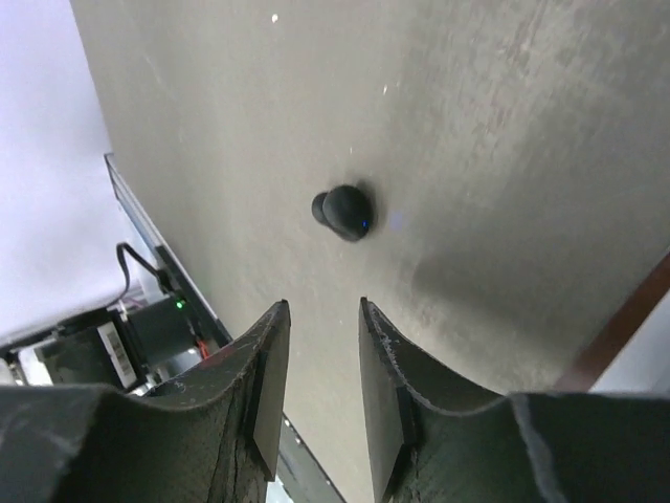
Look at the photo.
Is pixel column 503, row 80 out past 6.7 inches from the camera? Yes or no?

no

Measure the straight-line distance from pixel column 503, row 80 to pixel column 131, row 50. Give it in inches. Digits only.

12.7

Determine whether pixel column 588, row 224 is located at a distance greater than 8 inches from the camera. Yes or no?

no

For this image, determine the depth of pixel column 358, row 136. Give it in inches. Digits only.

5.6

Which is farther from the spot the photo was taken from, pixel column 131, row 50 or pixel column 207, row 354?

pixel column 207, row 354

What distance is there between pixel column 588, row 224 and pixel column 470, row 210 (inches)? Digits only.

1.2

